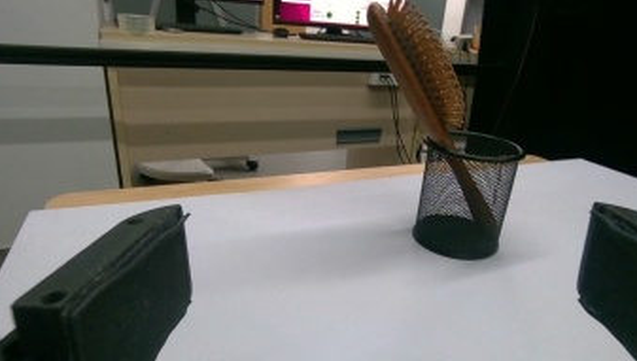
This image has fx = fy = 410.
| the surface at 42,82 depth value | 1.231 m |
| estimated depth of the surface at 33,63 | 0.951 m |
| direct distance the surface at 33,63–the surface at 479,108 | 1.402 m |
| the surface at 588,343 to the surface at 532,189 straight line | 0.317 m |
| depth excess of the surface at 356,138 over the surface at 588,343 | 1.469 m |
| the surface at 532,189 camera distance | 0.547 m |
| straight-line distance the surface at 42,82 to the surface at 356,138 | 1.087 m |
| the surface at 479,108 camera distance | 1.568 m |
